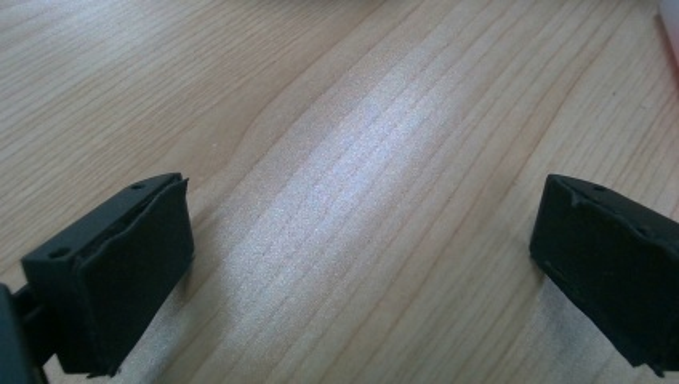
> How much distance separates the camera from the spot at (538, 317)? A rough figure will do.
4 inches.
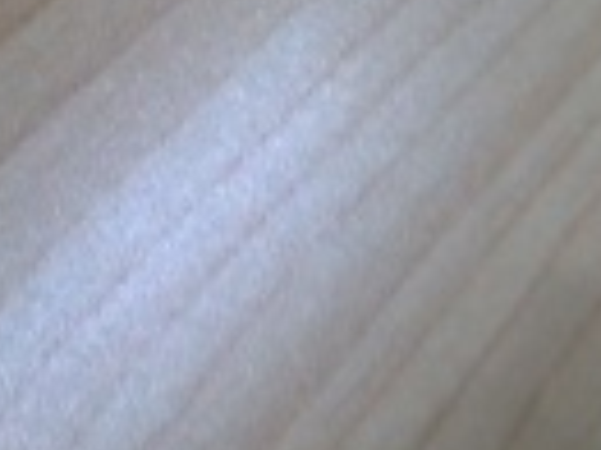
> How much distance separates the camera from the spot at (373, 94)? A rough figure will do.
5 inches.
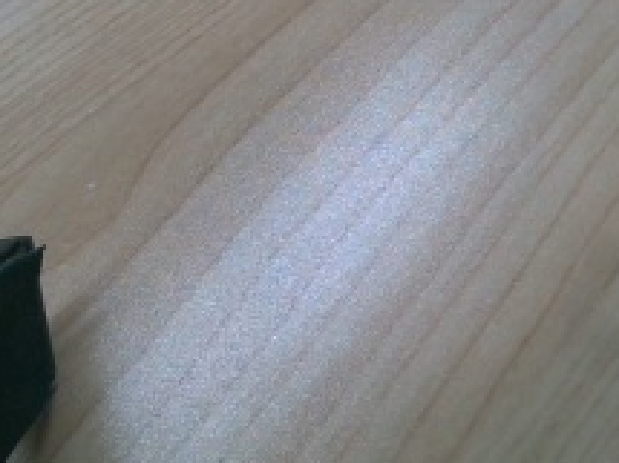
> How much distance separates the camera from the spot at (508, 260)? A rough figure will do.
4 inches.
